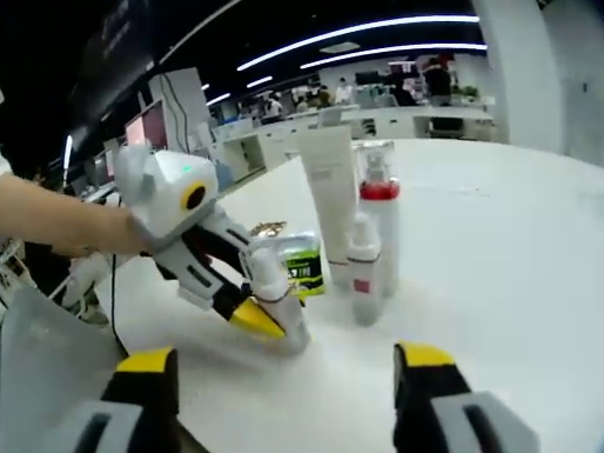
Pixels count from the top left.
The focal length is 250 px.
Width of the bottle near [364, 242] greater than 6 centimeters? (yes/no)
no
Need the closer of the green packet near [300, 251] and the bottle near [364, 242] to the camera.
the bottle
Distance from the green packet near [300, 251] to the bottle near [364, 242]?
approximately 19.4 centimeters
